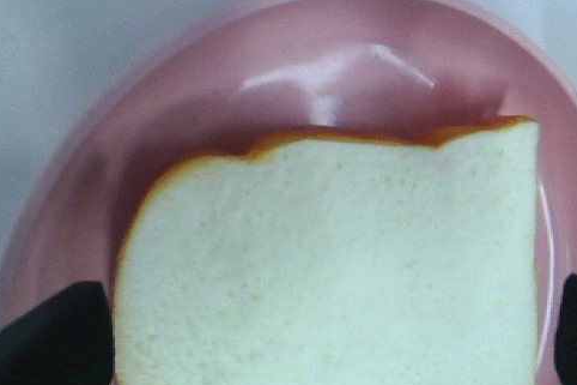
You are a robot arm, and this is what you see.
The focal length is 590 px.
1. How far is it from the fingertips to the glossy pink plate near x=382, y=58?
Approx. 9.3 centimetres.
